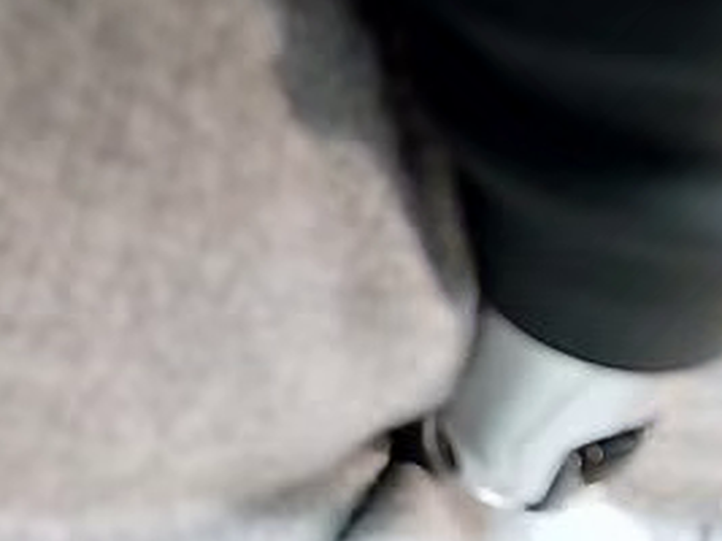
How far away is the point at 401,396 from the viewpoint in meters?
0.073

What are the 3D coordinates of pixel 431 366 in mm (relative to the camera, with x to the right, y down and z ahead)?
(6, 8, 73)

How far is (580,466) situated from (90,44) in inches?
2.52

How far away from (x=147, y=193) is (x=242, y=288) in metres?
0.011

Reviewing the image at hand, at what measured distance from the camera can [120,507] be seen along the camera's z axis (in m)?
0.063

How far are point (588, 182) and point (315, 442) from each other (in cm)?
3.0

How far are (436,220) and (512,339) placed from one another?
1.3cm

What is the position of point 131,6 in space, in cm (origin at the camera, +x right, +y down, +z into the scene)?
(-1.5, -1.7, 5.3)

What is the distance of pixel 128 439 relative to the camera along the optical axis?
0.060m

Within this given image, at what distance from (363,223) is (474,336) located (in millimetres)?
17

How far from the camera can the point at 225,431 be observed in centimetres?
6.5

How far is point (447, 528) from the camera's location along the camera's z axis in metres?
0.090

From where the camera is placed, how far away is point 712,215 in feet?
0.210

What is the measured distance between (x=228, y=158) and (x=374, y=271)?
0.016 metres

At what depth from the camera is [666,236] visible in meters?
0.065

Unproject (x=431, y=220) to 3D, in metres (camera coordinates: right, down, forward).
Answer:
(0.006, -0.004, 0.070)

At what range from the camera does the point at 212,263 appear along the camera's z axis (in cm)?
6.0

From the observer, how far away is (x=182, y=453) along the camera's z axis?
0.064 meters
